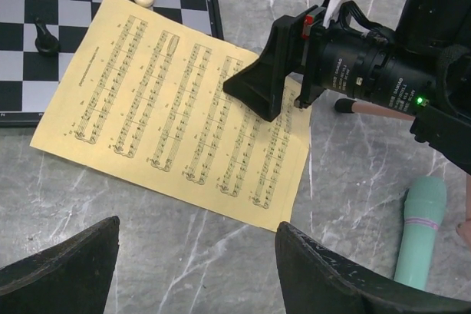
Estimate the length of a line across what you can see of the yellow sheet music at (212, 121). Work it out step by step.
Physical span ≈ 29.4 cm
Edges: (67, 69), (306, 155)
Span in pixels = √((306 - 67)² + (155 - 69)²) = 254 px
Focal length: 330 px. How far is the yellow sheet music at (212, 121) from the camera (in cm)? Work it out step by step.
Distance = focal length × physical span / span in pixels = 330 × 29.4 / 254 = 38.2 cm
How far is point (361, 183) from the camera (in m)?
0.437
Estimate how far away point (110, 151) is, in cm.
35.1
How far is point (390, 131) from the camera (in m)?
0.471
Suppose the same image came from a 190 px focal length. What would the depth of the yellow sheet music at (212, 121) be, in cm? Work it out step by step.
Distance = focal length × physical span / span in pixels = 190 × 29.4 / 254 = 22.0 cm
